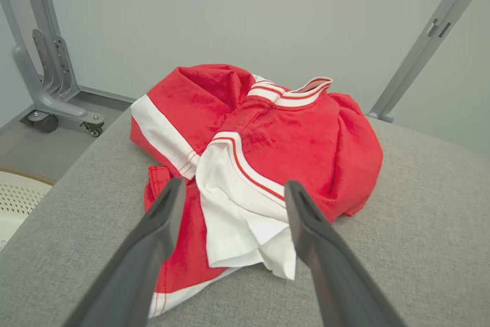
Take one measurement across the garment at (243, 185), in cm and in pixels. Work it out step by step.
Actual size ≈ 23.1 cm
Edges: (144, 194), (378, 174)
Size in pixels = sqrt((378 - 144)^2 + (194 - 174)^2) = 235 px
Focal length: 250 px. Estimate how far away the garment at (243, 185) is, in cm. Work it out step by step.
Depth = focal length * actual size / size in pixels = 250 * 23.1 / 235 = 24.6 cm
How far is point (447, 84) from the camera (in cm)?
62.3
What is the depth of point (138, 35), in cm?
66.1
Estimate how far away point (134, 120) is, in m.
0.268
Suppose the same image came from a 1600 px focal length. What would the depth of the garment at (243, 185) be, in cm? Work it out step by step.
Depth = focal length * actual size / size in pixels = 1600 * 23.1 / 235 = 157.3 cm
